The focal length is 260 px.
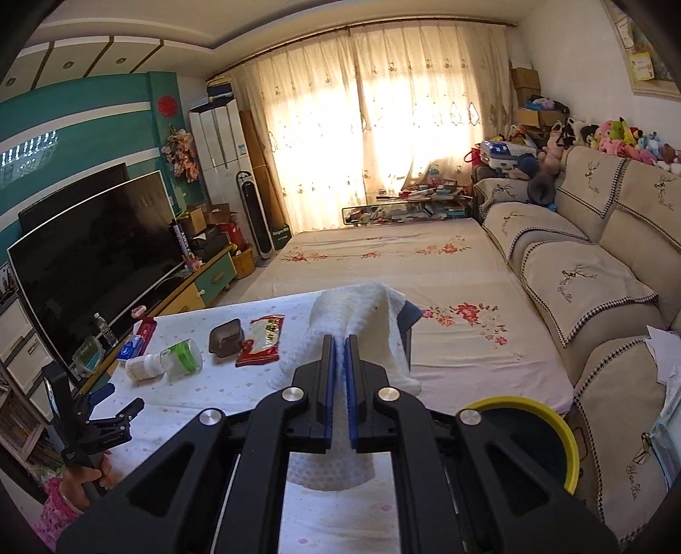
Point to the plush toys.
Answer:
(626, 139)

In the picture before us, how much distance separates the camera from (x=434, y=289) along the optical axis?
135.9cm

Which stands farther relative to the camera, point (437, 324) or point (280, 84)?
point (280, 84)

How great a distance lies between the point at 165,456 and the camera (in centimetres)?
4.6

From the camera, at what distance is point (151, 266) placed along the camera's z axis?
167.6 centimetres

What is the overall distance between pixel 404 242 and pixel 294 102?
189.3cm

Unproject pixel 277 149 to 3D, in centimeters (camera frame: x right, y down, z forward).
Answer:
(-66.7, -142.8, 259.3)

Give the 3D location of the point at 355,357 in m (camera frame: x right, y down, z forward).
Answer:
(0.007, 0.031, 0.100)

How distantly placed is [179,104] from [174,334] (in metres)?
2.726

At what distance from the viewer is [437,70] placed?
5.966ft

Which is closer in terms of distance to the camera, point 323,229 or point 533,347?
point 533,347

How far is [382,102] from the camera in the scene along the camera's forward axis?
2.152 meters

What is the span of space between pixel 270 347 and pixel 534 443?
454 mm

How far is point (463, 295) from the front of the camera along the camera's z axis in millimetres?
1250

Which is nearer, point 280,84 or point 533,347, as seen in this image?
point 533,347

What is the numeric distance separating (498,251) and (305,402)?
1.863 m

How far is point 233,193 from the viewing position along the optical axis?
94.38 inches

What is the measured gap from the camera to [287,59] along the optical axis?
200.8 cm
